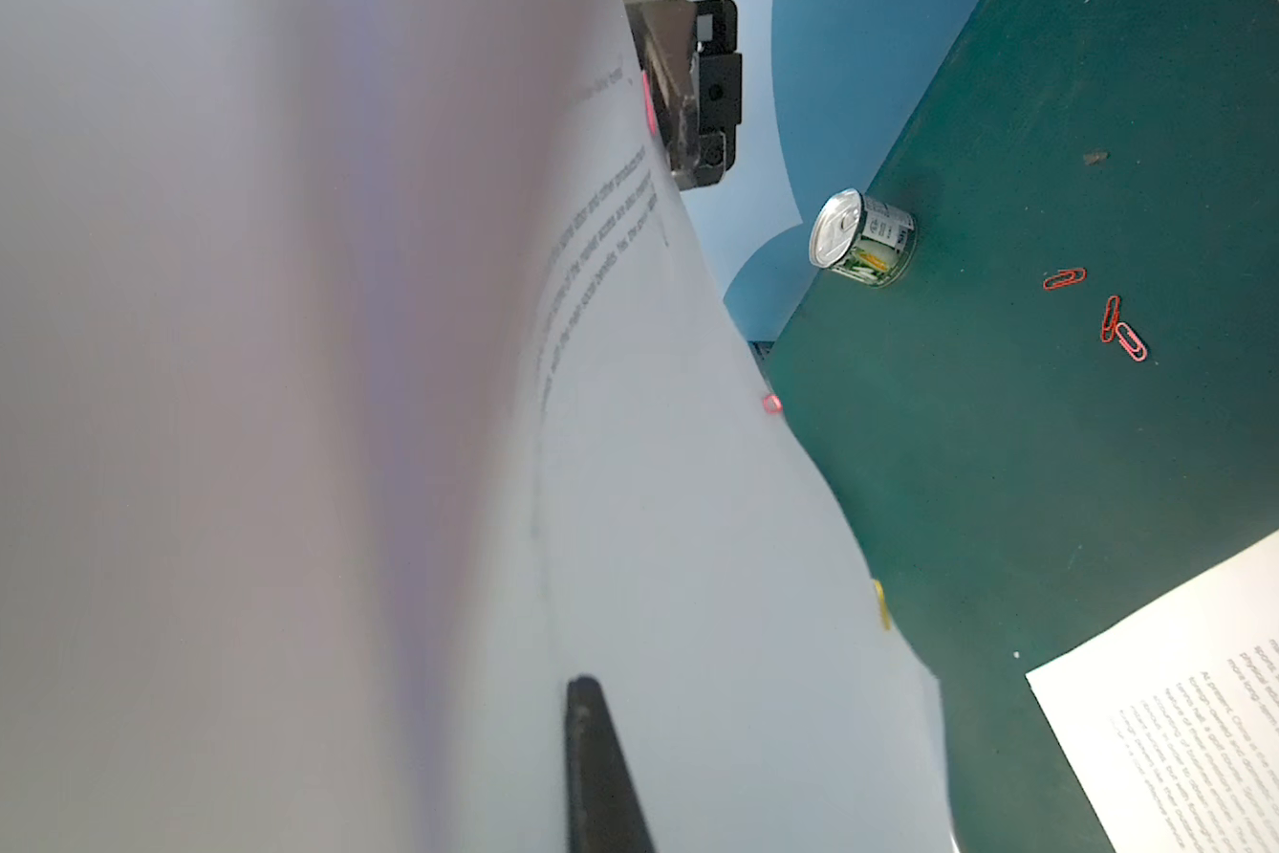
Prompt: How far is the small can from where the picture was taken?
Response: 595 mm

Prompt: How wide is the small can, so I know how far to open the claw?
Response: 92 mm

